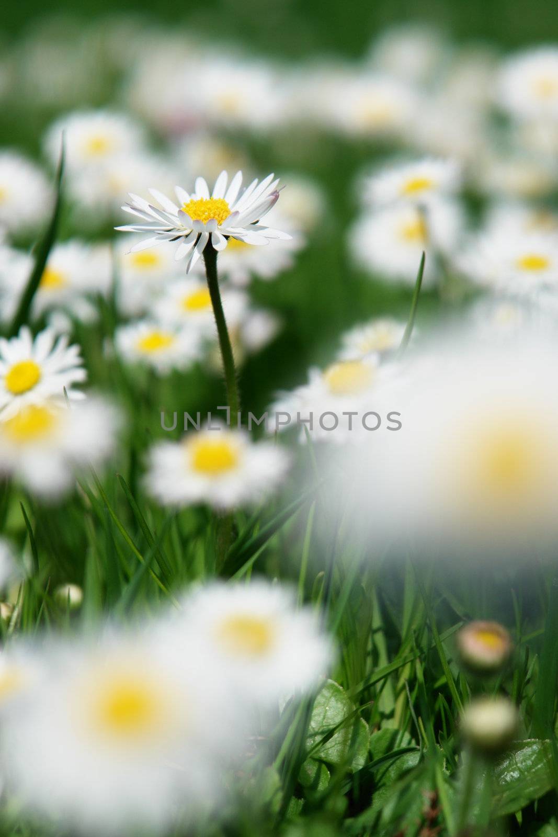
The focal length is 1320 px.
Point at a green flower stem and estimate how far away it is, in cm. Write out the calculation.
Position in the image: (221, 333)
Edges: (208, 241), (235, 425)
Span in pixels = sqrt((235 - 208)^2 + (425 - 241)^2) = 186 px
True span ≈ 2.8 cm
Distance from the camera = focal length * true span / span in pixels = 1320 * 2.8 / 186 = 19.9 cm
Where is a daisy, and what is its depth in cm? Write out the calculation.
Position in the image: (206, 217)
Edges: (118, 228), (275, 202)
Span in pixels = sqrt((275 - 118)^2 + (228 - 202)^2) = 159 px
True span ≈ 2.3 cm
Distance from the camera = focal length * true span / span in pixels = 1320 * 2.3 / 159 = 19.1 cm
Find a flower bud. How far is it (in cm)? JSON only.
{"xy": [489, 724], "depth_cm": 14.4}
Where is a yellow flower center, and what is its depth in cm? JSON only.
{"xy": [129, 707], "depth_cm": 13.7}
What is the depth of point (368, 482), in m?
0.199
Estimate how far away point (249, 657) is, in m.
0.153
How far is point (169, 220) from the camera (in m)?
0.191
